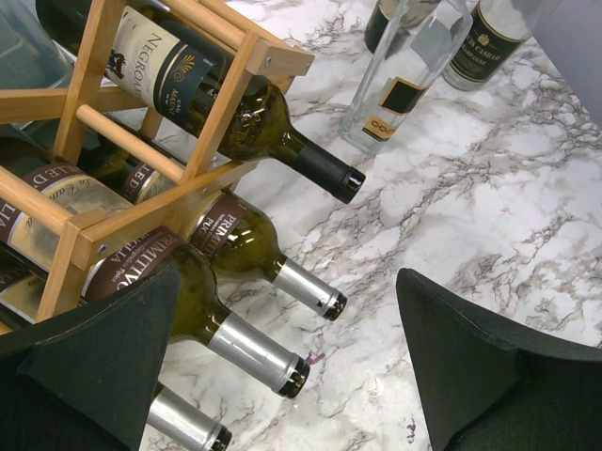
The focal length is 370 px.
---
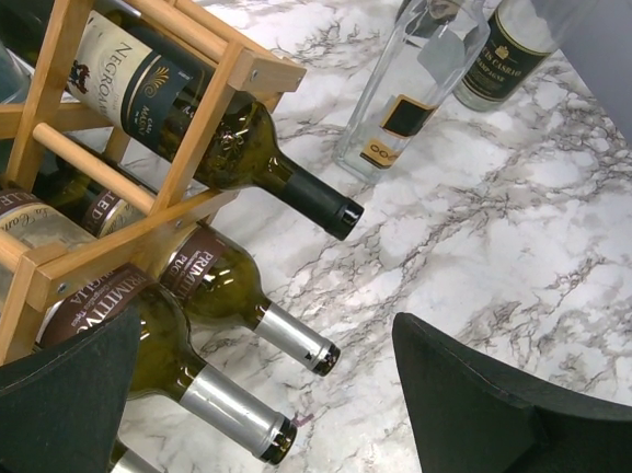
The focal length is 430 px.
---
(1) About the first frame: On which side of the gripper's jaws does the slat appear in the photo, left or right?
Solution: left
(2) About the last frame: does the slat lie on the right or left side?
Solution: left
